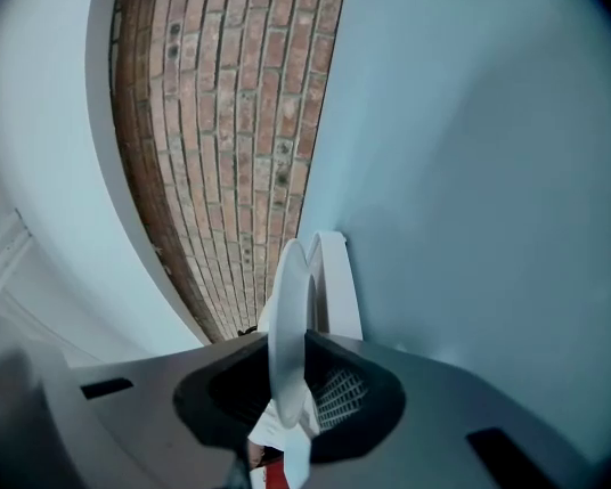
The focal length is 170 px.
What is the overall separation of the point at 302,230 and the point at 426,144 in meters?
0.49

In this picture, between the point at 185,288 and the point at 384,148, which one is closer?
the point at 384,148

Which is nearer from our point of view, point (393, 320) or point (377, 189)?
point (393, 320)

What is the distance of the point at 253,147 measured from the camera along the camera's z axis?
465 mm

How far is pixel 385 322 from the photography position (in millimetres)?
116

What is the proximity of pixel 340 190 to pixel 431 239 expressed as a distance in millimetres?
176

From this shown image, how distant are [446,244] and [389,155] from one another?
0.09m

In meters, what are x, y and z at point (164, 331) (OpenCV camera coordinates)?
(-1.197, 0.746, 1.111)

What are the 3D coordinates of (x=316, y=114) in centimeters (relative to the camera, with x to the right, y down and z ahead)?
(3.4, -36.2, 41.4)

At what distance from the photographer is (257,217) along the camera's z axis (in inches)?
24.66

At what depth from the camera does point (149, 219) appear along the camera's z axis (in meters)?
0.59

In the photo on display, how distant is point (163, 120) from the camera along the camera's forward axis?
36.6cm

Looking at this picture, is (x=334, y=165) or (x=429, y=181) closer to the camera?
(x=429, y=181)

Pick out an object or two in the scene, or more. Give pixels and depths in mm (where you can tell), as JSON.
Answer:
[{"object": "tray", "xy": [335, 277], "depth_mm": 152}, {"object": "plate", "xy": [290, 329]}]

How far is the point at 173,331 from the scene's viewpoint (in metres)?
1.10

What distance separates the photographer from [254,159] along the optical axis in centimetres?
48.8

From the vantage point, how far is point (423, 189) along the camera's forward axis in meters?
0.09

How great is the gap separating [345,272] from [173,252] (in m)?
0.90
